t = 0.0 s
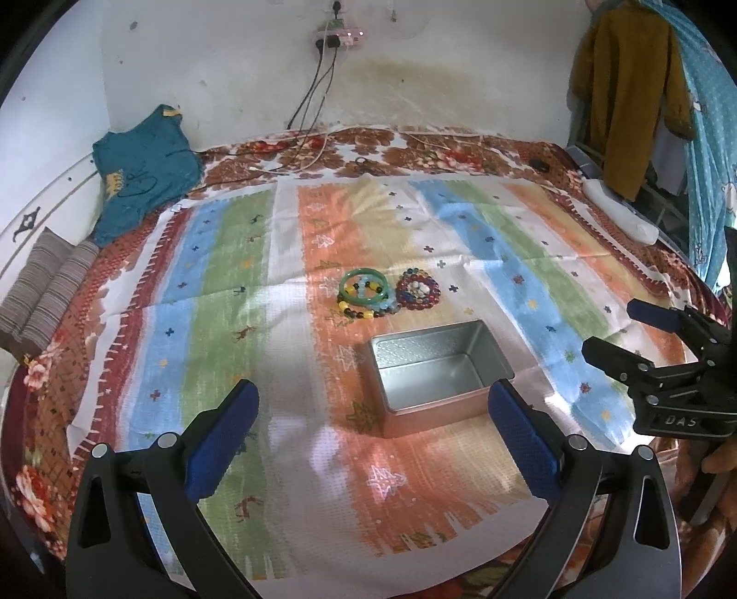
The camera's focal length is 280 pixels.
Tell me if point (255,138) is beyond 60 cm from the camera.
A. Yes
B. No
A. Yes
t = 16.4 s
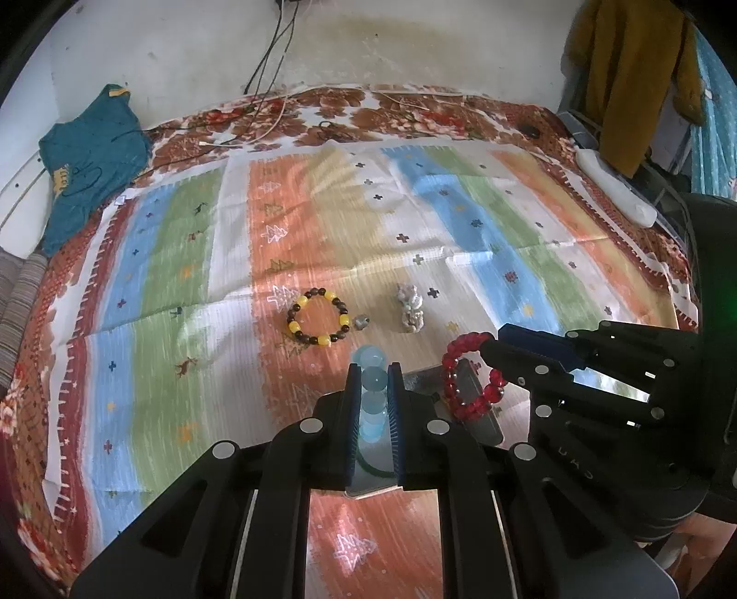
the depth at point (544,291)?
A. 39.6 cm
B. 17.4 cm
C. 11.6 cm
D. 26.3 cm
A. 39.6 cm
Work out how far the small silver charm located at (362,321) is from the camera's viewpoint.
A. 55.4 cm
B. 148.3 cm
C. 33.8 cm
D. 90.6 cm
C. 33.8 cm
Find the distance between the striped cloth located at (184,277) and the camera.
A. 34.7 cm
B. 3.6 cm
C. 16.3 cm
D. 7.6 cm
A. 34.7 cm
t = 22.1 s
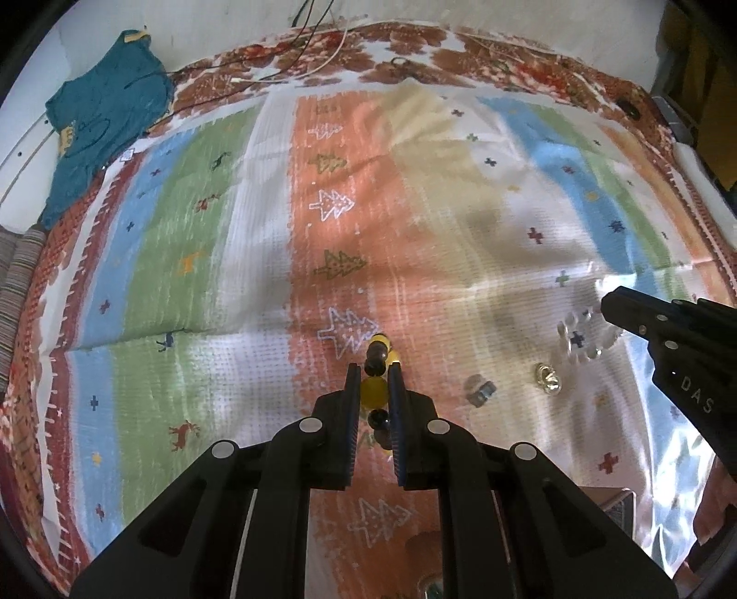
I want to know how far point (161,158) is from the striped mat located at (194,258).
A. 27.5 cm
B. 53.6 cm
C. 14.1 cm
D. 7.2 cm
A. 27.5 cm
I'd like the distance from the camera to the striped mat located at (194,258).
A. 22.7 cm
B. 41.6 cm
A. 22.7 cm
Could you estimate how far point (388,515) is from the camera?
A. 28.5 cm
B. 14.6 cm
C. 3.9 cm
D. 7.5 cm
B. 14.6 cm
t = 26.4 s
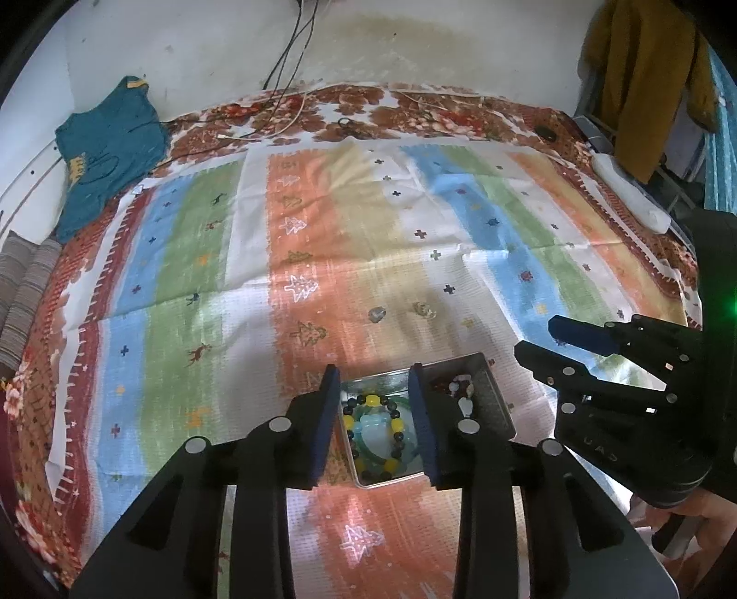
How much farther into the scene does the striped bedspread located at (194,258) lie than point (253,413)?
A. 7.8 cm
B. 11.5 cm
B. 11.5 cm
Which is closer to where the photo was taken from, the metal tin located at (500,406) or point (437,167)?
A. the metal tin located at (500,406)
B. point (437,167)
A. the metal tin located at (500,406)
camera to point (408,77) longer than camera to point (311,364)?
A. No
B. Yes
B. Yes
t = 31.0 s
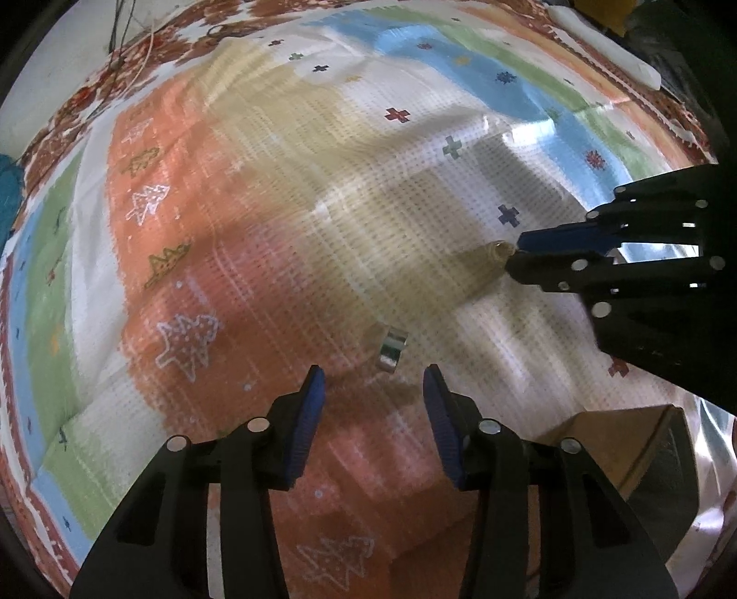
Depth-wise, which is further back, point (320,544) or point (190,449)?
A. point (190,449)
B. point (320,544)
B. point (320,544)
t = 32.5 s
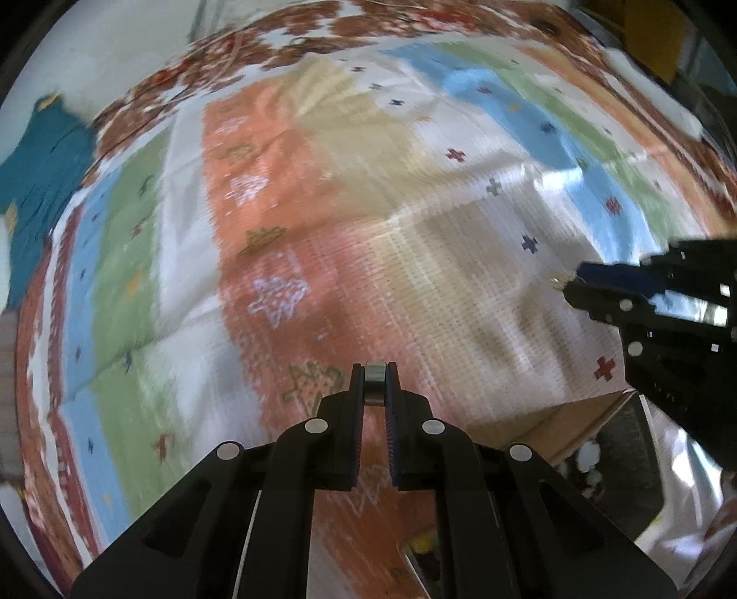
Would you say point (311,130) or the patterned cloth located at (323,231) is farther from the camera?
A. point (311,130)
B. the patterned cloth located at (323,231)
A. point (311,130)
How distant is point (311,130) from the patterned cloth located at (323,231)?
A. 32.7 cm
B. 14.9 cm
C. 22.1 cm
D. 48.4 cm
B. 14.9 cm
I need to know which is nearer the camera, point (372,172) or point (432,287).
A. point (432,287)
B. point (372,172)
A. point (432,287)
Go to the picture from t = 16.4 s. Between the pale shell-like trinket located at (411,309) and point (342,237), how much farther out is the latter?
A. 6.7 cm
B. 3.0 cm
A. 6.7 cm
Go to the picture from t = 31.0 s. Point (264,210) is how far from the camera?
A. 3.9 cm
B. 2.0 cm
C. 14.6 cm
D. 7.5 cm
C. 14.6 cm
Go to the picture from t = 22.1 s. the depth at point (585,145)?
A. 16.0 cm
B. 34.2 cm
B. 34.2 cm
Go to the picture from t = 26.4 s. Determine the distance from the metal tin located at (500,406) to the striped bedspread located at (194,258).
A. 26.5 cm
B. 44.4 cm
B. 44.4 cm
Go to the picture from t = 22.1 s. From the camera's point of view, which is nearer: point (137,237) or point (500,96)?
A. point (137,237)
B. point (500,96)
A. point (137,237)
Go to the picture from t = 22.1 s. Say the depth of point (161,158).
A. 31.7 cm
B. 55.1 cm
A. 31.7 cm
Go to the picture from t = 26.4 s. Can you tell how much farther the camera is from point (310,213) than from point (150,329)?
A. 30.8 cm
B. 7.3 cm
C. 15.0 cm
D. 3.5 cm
C. 15.0 cm
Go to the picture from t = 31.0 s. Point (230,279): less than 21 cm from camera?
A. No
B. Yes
B. Yes
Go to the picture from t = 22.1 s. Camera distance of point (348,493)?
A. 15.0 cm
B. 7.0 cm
A. 15.0 cm
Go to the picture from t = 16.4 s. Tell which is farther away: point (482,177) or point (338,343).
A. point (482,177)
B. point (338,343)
A. point (482,177)
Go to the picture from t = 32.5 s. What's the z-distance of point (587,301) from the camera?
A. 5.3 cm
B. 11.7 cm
B. 11.7 cm
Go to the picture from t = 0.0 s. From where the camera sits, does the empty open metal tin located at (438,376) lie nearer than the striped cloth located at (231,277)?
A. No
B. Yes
B. Yes
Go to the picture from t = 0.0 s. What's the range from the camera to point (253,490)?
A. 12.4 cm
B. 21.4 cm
B. 21.4 cm
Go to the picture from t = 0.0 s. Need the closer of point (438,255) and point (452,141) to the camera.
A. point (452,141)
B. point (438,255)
B. point (438,255)
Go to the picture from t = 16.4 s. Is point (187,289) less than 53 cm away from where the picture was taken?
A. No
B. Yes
B. Yes
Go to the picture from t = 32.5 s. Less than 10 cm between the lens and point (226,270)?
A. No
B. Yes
A. No
